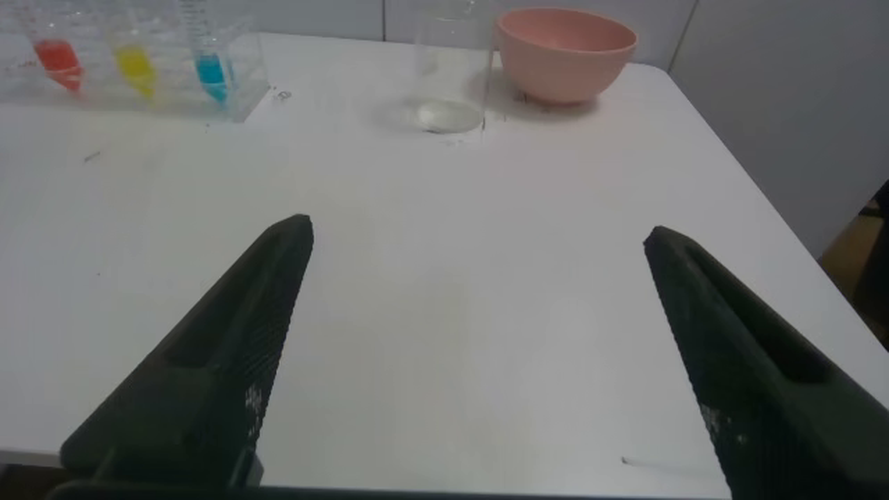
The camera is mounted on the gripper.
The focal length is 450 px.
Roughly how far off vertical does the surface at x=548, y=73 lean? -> around 22 degrees
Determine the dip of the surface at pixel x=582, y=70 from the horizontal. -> around 71 degrees
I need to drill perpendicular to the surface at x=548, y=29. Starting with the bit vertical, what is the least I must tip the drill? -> around 61 degrees
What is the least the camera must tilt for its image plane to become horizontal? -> around 47 degrees
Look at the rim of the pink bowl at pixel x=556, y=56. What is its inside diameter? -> around 14.3 cm
